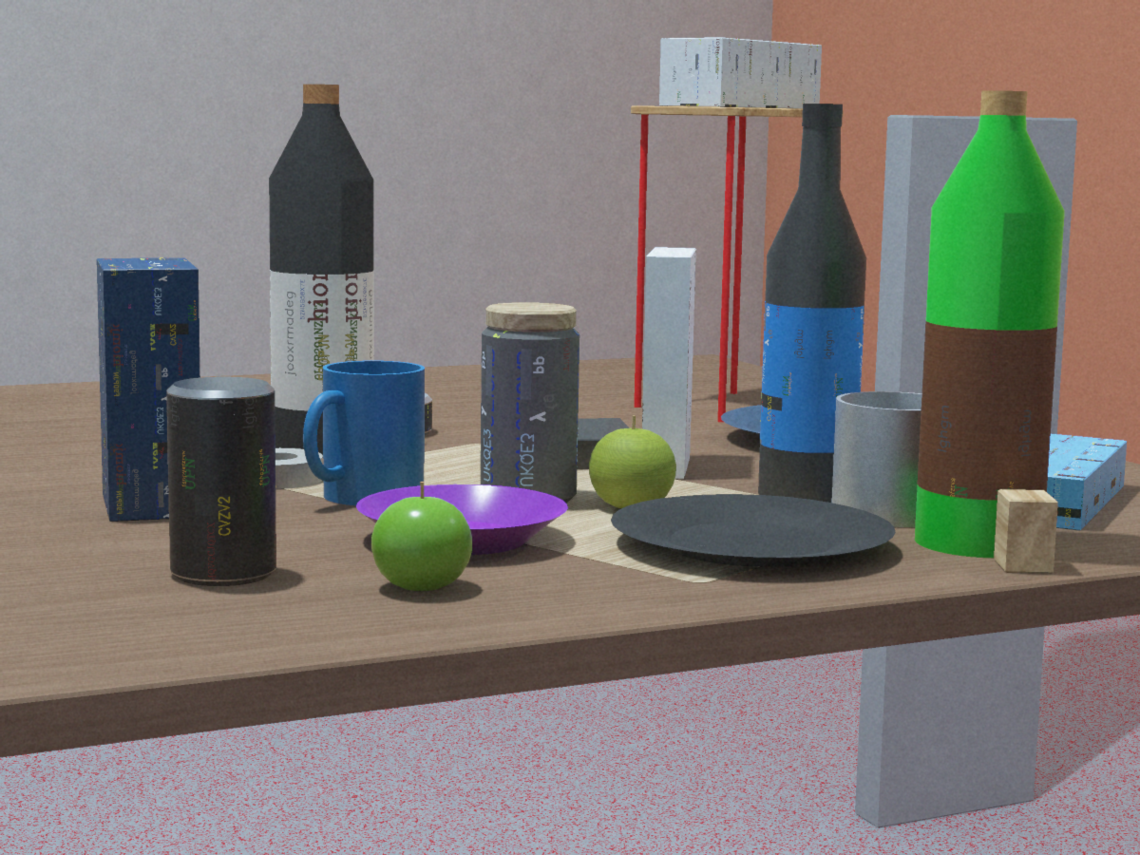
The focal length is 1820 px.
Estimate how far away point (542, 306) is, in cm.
136.9
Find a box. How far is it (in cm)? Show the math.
Pixel: (738, 73)
Edge pixels: (739, 106), (741, 39)
Span in pixels = √((741 - 739)² + (106 - 39)²) = 67 px
Physical span ≈ 6.3 cm
Distance = focal length · physical span / span in pixels = 1820 · 6.3 / 67 = 171.1 cm
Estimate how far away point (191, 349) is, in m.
1.288
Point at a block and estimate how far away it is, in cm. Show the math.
Pixel: (1025, 531)
Edge pixels: (1023, 572), (1028, 490)
Span in pixels = √((1028 - 1023)² + (572 - 490)²) = 82 px
Physical span ≈ 5.3 cm
Distance = focal length · physical span / span in pixels = 1820 · 5.3 / 82 = 117.6 cm
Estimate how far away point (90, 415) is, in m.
1.730
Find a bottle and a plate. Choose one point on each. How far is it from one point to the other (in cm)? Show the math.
Bottle: at (317, 260), depth ≈ 151.4 cm
Plate: at (752, 528), depth ≈ 128.7 cm
Gap in the image plane ≈ 39.8 cm
Depth gap = 151.4 - 128.7 = 22.7 cm
Total distance = √(gap in the image plane² + depth gap²) = √(39.8² + 22.7²) = 45.8 cm
